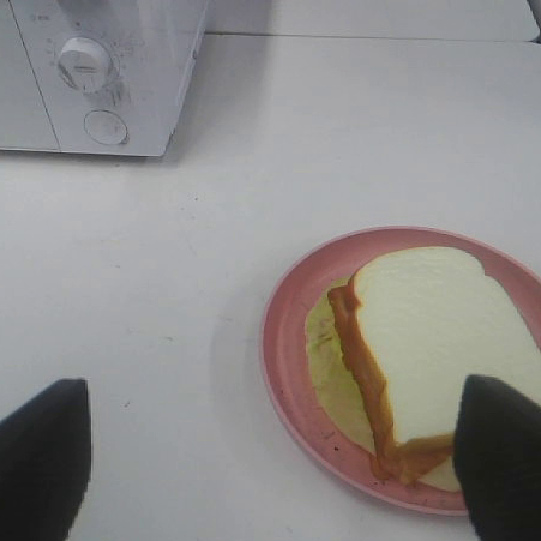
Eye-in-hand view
Operator: What's the minimum gripper opening that fits around the round knob @ (85, 65) (centimeters)?
Robot: 4.0 centimeters
Operator: What is the distance between the camera and the pink plate (centimeters)?
Robot: 44.7 centimeters
Operator: The round knob @ (85, 65) is how far from the camera (centimeters)?
Robot: 45.1 centimeters
